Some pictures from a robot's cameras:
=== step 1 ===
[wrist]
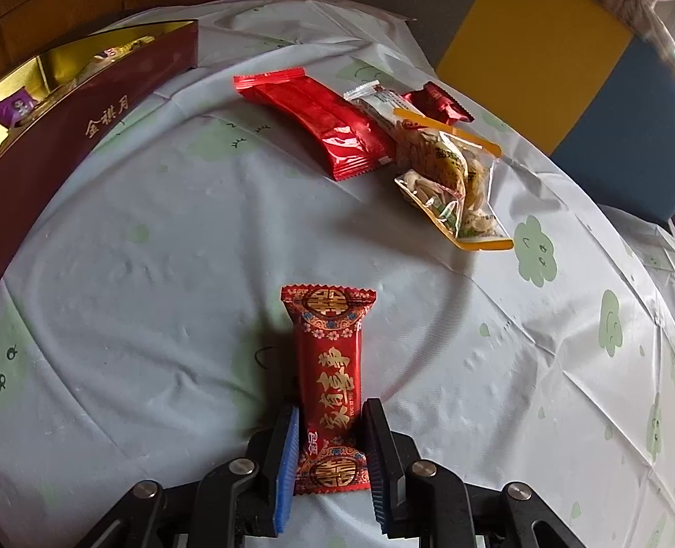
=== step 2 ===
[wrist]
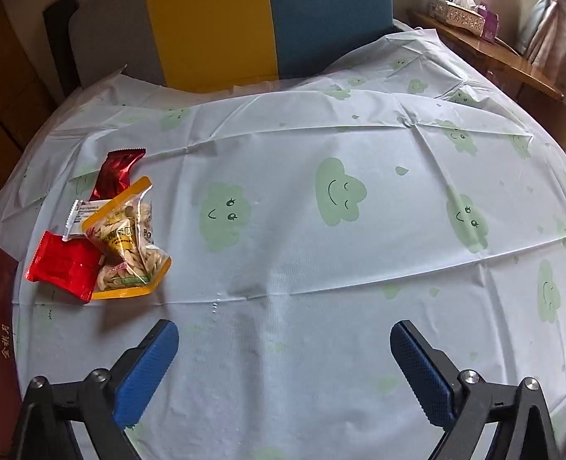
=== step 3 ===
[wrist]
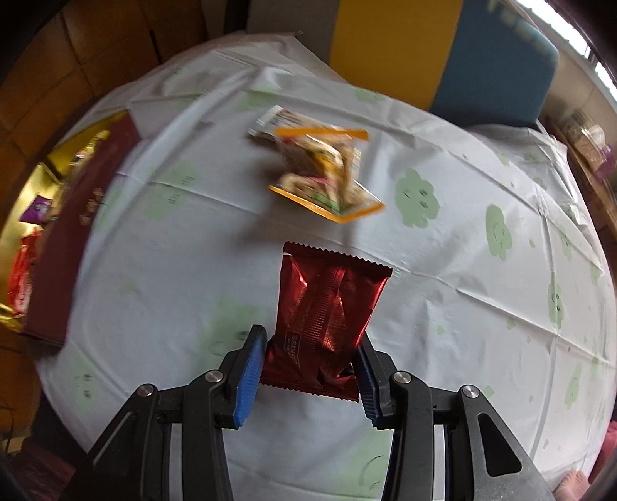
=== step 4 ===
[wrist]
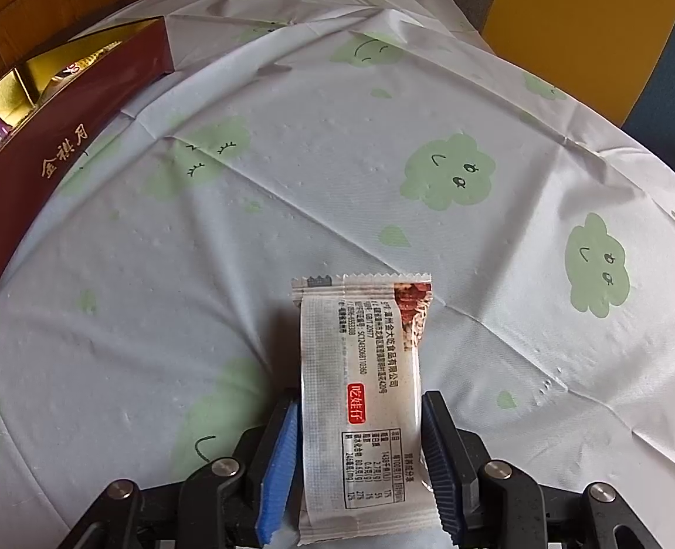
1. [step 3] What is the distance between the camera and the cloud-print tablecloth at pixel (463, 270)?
6.5 inches
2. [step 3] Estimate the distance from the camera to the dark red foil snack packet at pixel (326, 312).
4.0 inches
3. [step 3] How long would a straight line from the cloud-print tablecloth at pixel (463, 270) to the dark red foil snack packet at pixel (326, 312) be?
5.4 inches
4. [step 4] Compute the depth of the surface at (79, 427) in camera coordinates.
4.1 inches
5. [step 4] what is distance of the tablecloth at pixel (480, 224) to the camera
6.3 inches
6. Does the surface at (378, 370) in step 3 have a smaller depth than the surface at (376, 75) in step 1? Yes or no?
yes
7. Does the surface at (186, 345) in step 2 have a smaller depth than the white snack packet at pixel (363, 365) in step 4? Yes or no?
no
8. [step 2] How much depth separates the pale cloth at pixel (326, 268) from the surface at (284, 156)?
2.3 inches
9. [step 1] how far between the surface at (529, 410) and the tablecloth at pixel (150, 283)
7.8 inches
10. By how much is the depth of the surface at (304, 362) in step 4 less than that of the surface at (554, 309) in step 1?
2.6 inches
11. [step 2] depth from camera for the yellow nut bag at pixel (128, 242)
6.8 inches
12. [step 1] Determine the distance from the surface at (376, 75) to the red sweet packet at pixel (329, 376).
11.1 inches
